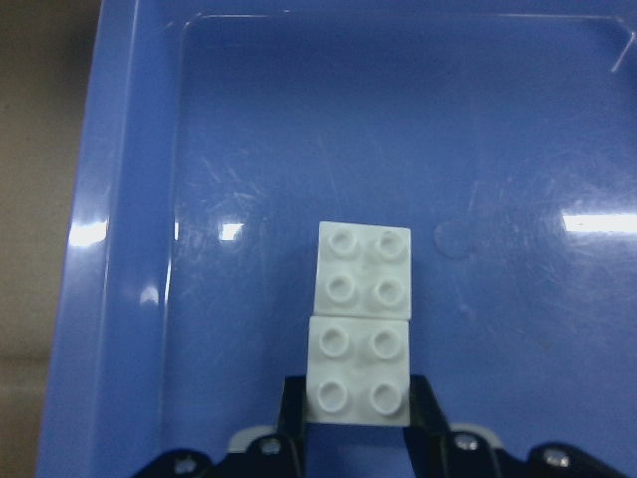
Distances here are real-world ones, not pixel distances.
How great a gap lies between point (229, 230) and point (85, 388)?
72 millimetres

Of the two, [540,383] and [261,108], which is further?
[261,108]

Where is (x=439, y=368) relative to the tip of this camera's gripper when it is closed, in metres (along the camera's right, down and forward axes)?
(0.030, -0.013, 0.003)

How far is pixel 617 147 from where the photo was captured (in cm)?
20.0

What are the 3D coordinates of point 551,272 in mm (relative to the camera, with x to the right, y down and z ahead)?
(88, 14, 178)

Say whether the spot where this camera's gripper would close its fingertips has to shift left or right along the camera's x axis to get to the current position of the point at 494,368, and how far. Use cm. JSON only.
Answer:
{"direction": "right", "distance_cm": 4.9}

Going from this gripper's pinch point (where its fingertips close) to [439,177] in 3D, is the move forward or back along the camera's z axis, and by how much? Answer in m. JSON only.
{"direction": "forward", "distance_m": 0.030}

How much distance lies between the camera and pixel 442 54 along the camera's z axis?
0.213 metres

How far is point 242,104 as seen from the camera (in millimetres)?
198

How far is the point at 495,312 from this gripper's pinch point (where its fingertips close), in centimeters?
6.2

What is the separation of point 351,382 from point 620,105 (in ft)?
0.584

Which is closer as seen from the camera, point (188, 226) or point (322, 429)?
point (322, 429)

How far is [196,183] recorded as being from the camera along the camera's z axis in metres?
0.183

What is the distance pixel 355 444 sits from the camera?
0.152 metres

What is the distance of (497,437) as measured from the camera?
0.154 metres

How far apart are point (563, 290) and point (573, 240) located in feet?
0.072

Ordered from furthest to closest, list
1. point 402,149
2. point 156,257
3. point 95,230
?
point 402,149, point 156,257, point 95,230

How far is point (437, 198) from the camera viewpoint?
0.186 metres

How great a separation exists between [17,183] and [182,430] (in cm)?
11.6

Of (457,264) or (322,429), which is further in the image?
(457,264)

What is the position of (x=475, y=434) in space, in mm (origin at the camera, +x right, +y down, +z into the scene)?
(38, 50, 115)

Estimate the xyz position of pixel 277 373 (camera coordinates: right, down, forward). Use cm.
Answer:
(-1.6, 4.8, 15.9)

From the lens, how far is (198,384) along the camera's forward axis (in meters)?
0.156

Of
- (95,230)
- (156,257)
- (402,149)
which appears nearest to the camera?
(95,230)

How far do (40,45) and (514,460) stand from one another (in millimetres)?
240

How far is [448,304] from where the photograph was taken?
0.561 feet
